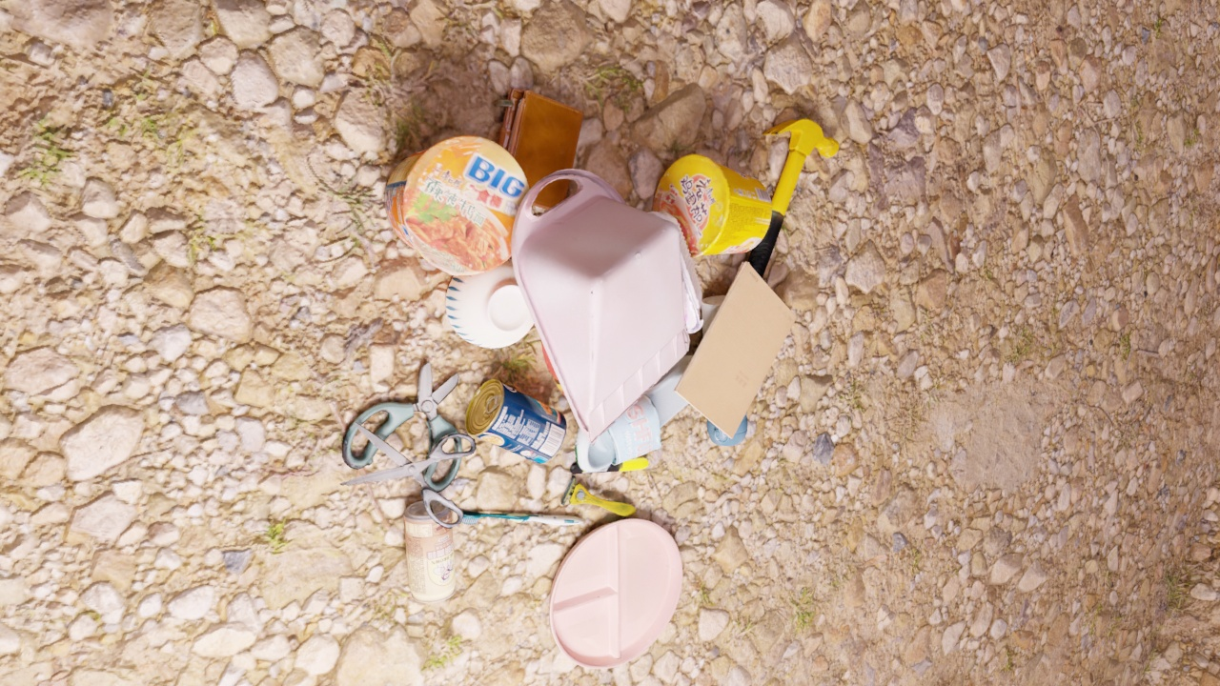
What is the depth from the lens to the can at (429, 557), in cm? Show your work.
Edge pixels: (422, 501), (420, 601)
Actual size parallel to the image plane ≈ 12.5 cm
Apparent size = √((422 - 420)² + (601 - 501)²) = 100 px
Focal length ≈ 870 px
Distance from the camera = focal length × actual size / apparent size = 870 × 12.5 / 100 = 108.8 cm
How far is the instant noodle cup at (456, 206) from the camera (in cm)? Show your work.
Edge pixels: (385, 188), (527, 188)
Actual size parallel to the image plane ≈ 16.1 cm
Apparent size = 527 - 385 = 142 px
Distance from the camera = focal length × actual size / apparent size = 870 × 16.1 / 142 = 98.6 cm
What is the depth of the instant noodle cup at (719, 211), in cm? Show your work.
Edge pixels: (651, 207), (771, 207)
Actual size parallel to the image plane ≈ 16.3 cm
Apparent size = 771 - 651 = 120 px
Distance from the camera = focal length × actual size / apparent size = 870 × 16.3 / 120 = 118.2 cm
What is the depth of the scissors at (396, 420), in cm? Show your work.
Edge pixels: (427, 362), (427, 487)
Actual size parallel to the image plane ≈ 15.2 cm
Apparent size = 487 - 362 = 125 px
Distance from the camera = focal length × actual size / apparent size = 870 × 15.2 / 125 = 105.8 cm
